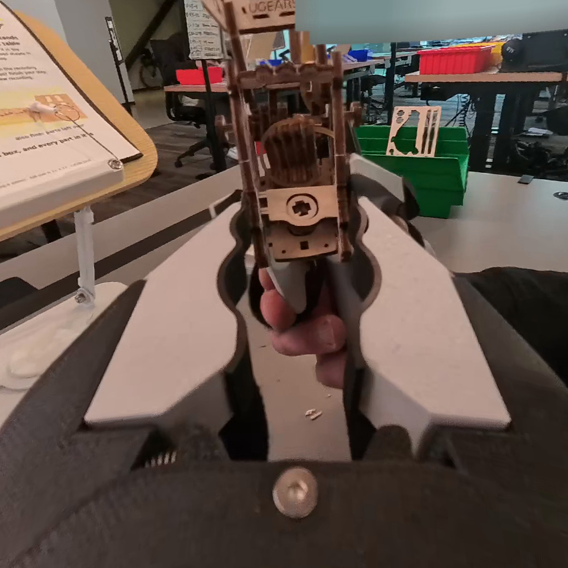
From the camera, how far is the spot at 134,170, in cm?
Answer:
Approximately 36.7 cm.
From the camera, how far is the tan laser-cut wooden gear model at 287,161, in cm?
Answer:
Approximately 13.6 cm.
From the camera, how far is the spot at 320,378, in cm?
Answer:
Approximately 21.5 cm.
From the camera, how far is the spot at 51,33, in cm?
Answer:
Approximately 37.5 cm.
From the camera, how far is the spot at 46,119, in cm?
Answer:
Approximately 33.2 cm.
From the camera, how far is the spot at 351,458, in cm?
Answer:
Approximately 27.8 cm.
